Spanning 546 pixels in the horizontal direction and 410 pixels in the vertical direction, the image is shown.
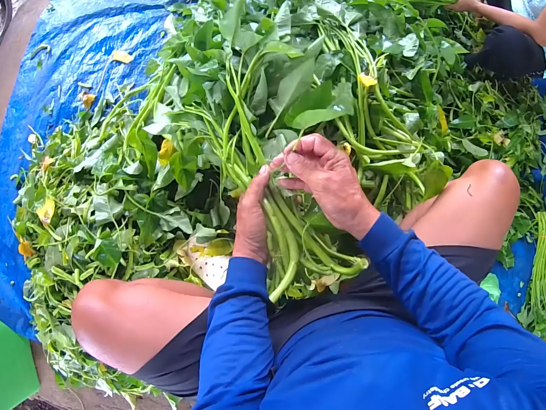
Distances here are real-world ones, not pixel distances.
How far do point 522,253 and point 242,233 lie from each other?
97.0 centimetres

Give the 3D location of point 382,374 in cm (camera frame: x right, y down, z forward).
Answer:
(11.0, 17.7, 26.1)

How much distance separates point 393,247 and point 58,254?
2.257 ft

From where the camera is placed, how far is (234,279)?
43.4cm

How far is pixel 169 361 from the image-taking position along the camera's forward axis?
0.366 metres

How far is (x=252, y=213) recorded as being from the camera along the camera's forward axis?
0.453 m

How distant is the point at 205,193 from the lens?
776mm

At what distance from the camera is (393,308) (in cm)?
39.3

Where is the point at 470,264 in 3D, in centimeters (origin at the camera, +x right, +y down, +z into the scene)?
(32.1, 9.8, 40.8)

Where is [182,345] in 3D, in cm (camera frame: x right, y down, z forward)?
(-13.2, 19.7, 38.0)

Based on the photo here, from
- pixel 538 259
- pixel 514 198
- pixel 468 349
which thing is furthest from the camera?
pixel 538 259

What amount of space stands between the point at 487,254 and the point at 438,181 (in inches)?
6.12

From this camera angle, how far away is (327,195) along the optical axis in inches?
15.20

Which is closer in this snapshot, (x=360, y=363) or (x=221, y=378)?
(x=360, y=363)

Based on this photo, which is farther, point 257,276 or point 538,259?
point 538,259

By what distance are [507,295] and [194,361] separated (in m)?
0.999

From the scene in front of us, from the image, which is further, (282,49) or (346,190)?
(282,49)

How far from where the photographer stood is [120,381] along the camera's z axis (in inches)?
26.50

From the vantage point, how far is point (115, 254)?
0.602 metres

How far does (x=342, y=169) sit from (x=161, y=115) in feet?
1.420

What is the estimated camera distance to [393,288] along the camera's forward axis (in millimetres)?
380

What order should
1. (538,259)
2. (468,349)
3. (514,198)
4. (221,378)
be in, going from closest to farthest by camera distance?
(468,349)
(221,378)
(514,198)
(538,259)

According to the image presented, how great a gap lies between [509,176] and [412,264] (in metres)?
0.248
